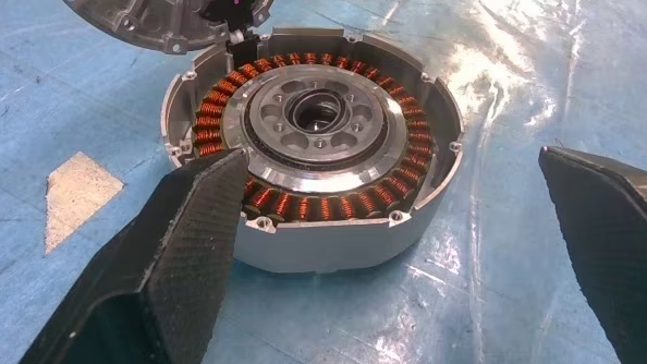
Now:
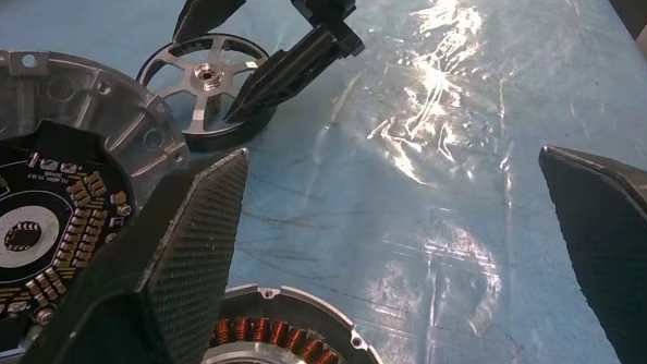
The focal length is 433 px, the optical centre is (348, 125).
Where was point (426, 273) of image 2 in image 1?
[487, 87]
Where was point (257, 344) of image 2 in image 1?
[342, 71]
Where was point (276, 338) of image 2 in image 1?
[355, 69]
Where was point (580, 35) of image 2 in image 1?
out of view
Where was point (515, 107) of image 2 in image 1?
out of view
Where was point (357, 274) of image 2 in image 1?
hidden
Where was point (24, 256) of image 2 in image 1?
out of view
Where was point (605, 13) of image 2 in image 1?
out of view
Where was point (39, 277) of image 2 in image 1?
out of view
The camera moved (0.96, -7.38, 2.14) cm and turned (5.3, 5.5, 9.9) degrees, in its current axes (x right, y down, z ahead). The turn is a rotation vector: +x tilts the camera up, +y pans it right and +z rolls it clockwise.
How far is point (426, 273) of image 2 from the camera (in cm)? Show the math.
Match in image 1: (487, 87)
Lens distortion: small
With the camera's turn undone = (487, 87) rotated by (-5.3, -5.5, -9.9) degrees = (437, 108)
Disparity in y = 108 − 273 = -165 px
Pixels from centre = 108 − 125 = -17 px
Depth = (focal length × move down − pixels from centre × move ahead) ÷ disparity = (433 × (-7.38) − (-17) × 2.14) ÷ (-165) = (-3195.54 − (-36.38)) ÷ (-165) = -3159.16 ÷ (-165) = 19.1 cm
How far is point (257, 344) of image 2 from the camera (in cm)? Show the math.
Match in image 1: (342, 71)
Lens distortion: small
With the camera's turn undone = (342, 71) rotated by (-5.3, -5.5, -9.9) degrees = (295, 116)
Disparity in y = 116 − 344 = -228 px
Pixels from centre = 116 − 125 = -9 px
Depth = (focal length × move down − pixels from centre × move ahead) ÷ disparity = (433 × (-7.38) − (-9) × 2.14) ÷ (-228) = (-3195.54 − (-19.26)) ÷ (-228) = -3176.28 ÷ (-228) = 13.9 cm
